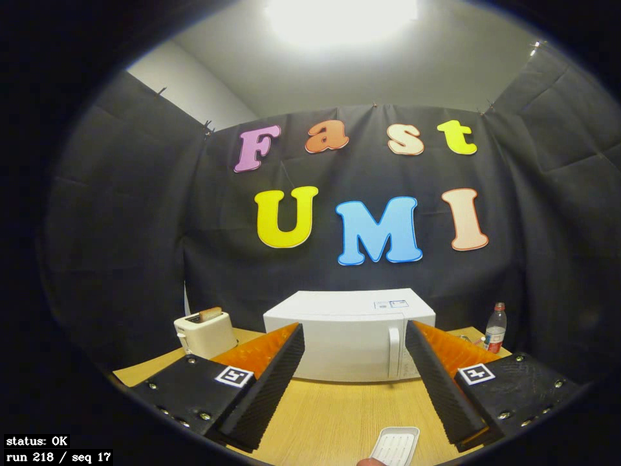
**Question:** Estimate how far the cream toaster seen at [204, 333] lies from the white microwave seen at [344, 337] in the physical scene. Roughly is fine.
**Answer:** 0.46 m

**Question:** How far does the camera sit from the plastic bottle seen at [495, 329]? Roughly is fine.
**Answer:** 0.34 m

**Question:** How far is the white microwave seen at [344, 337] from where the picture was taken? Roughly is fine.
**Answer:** 0.41 m

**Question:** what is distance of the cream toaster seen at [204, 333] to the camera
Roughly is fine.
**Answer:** 0.55 m

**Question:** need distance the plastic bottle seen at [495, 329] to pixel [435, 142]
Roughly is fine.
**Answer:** 0.99 m

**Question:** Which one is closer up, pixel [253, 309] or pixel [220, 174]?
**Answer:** pixel [253, 309]

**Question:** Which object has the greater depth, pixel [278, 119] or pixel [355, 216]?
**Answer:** pixel [278, 119]

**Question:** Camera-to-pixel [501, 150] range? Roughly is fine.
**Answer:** 0.67 m

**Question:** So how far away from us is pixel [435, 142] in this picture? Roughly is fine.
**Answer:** 0.85 m

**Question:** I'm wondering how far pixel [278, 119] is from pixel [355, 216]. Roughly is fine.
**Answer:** 0.92 m

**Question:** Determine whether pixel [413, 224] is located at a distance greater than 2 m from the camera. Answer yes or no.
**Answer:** no

